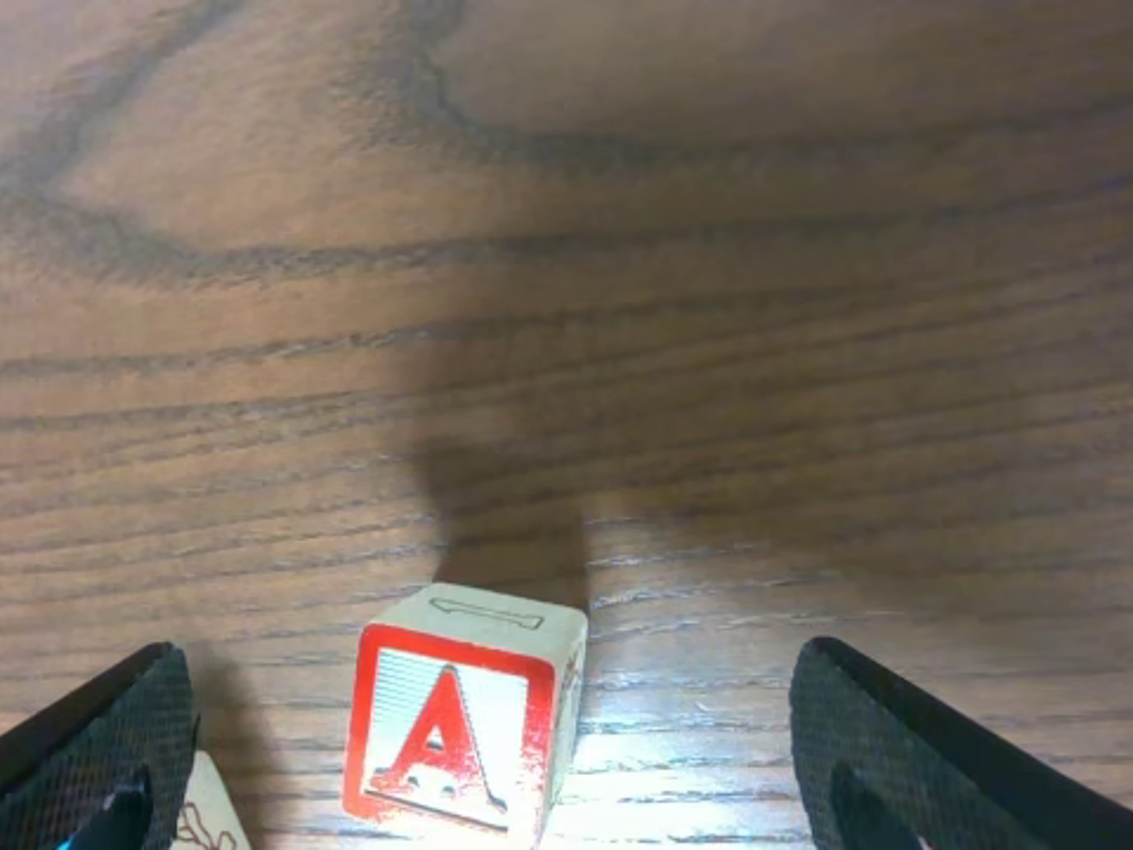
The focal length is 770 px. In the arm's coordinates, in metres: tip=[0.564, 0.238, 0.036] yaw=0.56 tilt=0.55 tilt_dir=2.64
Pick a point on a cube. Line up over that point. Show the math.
Cube: at (470, 652)
Where the gripper would land: (494, 687)
Gap right in the image ≈ -0.003 m
Gap up in the image ≈ 0.004 m
Image right, in the arm's axes = (cos(yaw), sin(yaw)) = (cos(0.56), sin(0.56)) = (0.847, 0.531)
Image up, in the arm's axes = (-sin(yaw), cos(yaw)) = (-0.531, 0.847)
Move = gap right × image right + gap up × image up = -0.003 × (0.847, 0.531) + 0.004 × (-0.531, 0.847) = (-0.005, 0.002) m
Goal = tip + move = (0.564, 0.238) + (-0.005, 0.002) = (0.559, 0.240) m
Length of the move = √((-0.005)² + 0.002²) = 0.005 m
Lined up before the move (within 0.02 m)? 0.005 < 0.02, so yes
